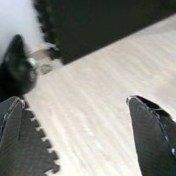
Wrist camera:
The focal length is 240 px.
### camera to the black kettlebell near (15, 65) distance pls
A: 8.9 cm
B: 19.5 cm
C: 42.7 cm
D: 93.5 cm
D

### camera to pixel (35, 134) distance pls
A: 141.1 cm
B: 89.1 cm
B

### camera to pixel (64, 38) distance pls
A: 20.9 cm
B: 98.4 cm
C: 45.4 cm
B

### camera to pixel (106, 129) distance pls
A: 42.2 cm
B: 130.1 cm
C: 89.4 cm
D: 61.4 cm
C

